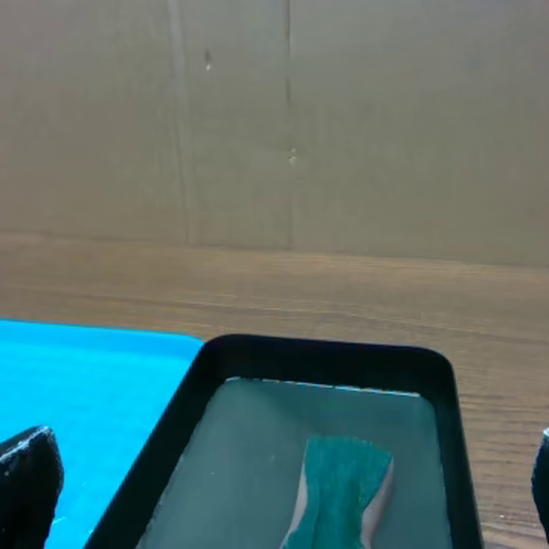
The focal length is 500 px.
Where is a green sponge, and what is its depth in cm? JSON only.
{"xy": [348, 467], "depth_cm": 28.8}
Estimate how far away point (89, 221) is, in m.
0.718
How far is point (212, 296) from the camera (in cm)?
54.8
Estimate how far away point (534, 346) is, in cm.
44.3
